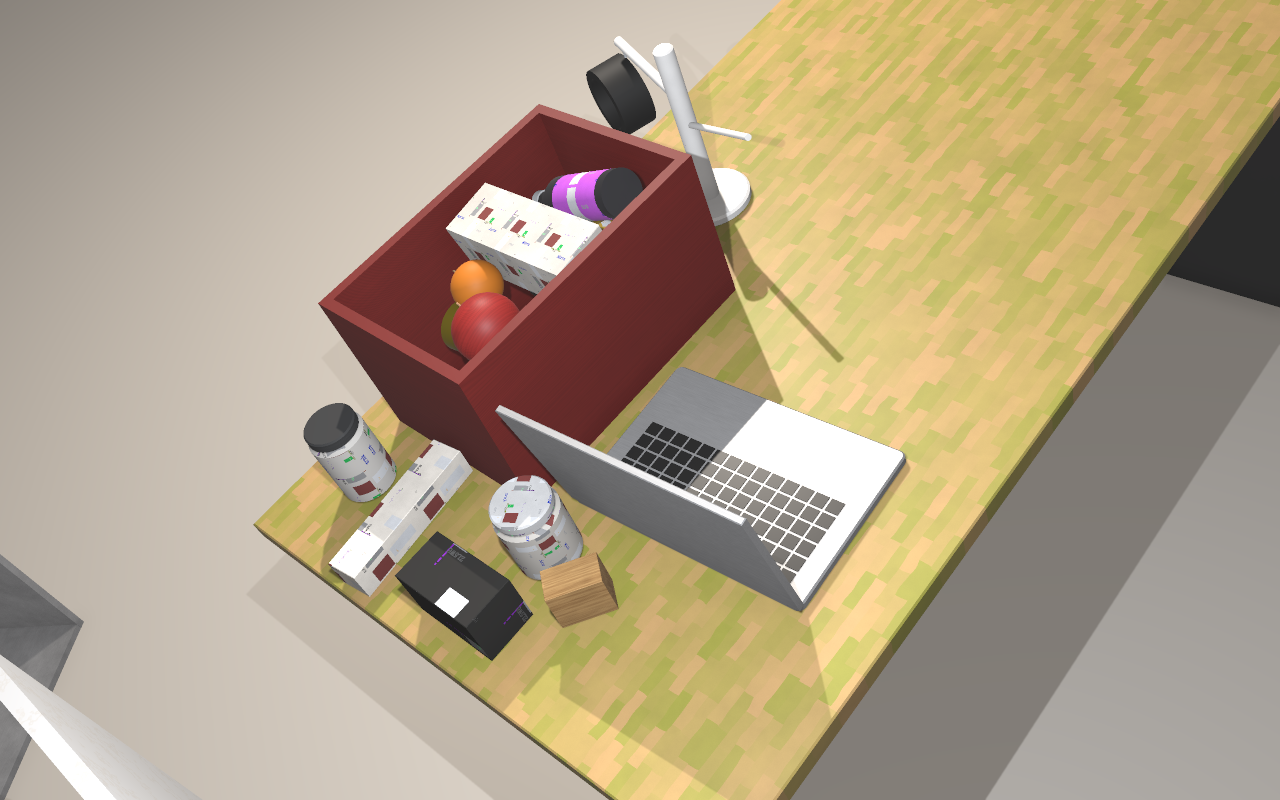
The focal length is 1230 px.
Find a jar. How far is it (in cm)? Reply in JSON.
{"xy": [349, 452], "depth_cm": 142.7}
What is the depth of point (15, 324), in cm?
342.6
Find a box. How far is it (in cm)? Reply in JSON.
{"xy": [401, 517], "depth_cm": 140.7}
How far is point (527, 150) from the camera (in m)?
1.538
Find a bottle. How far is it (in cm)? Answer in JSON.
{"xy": [592, 193], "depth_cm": 141.8}
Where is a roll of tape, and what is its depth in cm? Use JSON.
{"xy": [622, 94], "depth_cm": 162.5}
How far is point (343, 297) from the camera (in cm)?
141.8
